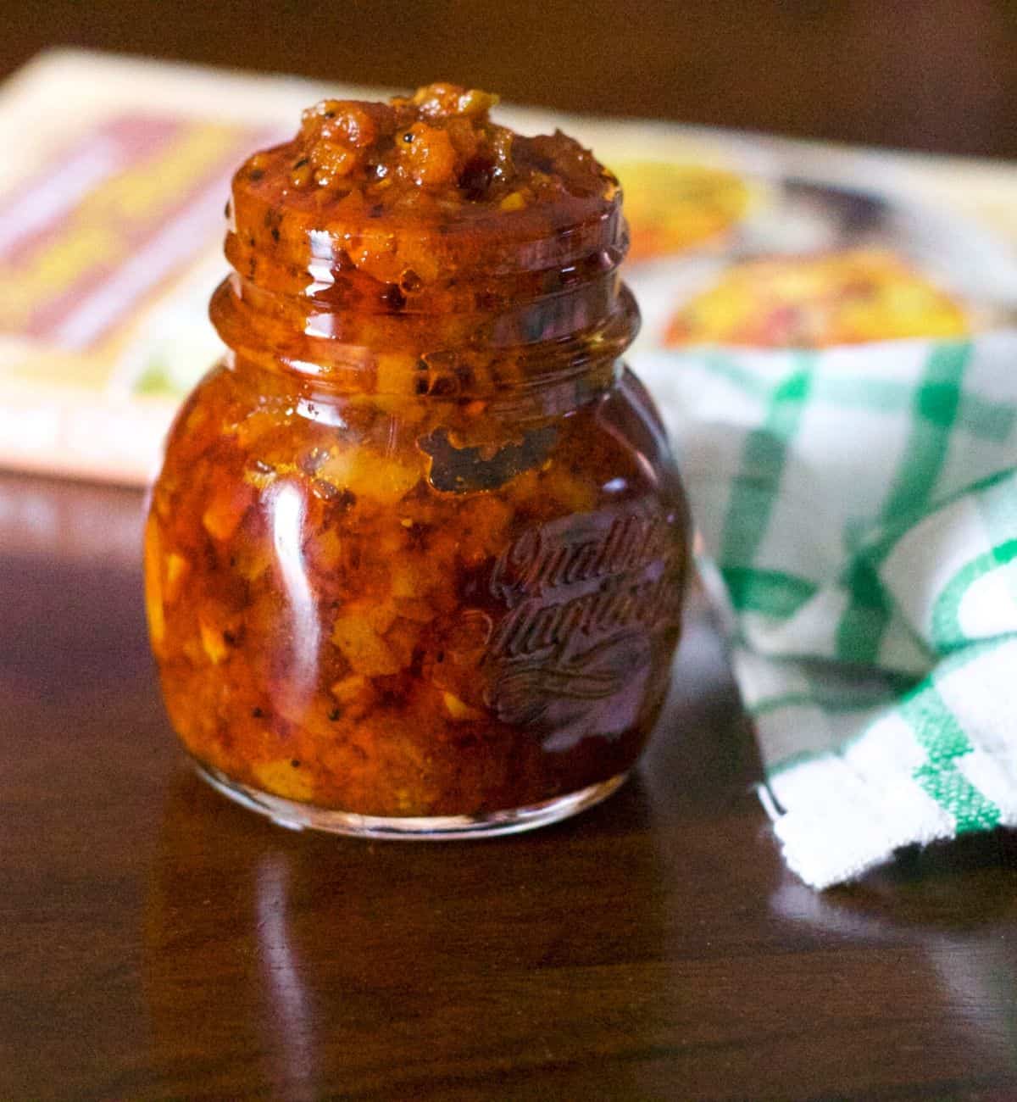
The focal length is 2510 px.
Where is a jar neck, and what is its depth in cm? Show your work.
Position in the image: (436, 342)
Endpoints: (220, 335), (627, 345)
Size in pixels = √((627 − 220)² + (345 − 335)²) = 407 px
Physical size ≈ 5.2 cm
Distance from the camera = focal length × physical size ÷ size in pixels = 2510 × 5.2 ÷ 407 = 32.1 cm
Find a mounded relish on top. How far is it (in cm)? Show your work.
Position in the image: (423, 160)
Endpoints: (252, 157), (615, 180)
Size in pixels = √((615 − 252)² + (180 − 157)²) = 364 px
Physical size ≈ 4.6 cm
Distance from the camera = focal length × physical size ÷ size in pixels = 2510 × 4.6 ÷ 364 = 31.7 cm
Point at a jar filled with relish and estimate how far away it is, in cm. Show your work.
Position in the image: (415, 487)
Endpoints: (410, 834), (432, 85)
Size in pixels = √((432 − 410)² + (834 − 85)²) = 749 px
Physical size ≈ 9.7 cm
Distance from the camera = focal length × physical size ÷ size in pixels = 2510 × 9.7 ÷ 749 = 32.5 cm
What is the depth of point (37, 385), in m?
0.45
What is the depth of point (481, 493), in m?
0.32
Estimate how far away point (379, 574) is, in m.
0.32
